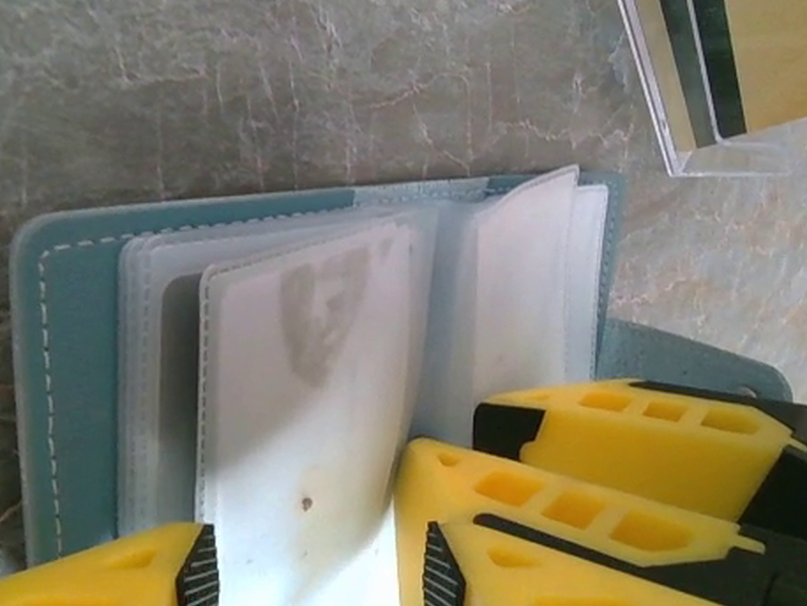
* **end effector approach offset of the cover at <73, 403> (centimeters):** 0.5
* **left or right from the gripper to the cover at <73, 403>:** left
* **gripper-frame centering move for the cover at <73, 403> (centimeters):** left: 3.2 / up: 2.0
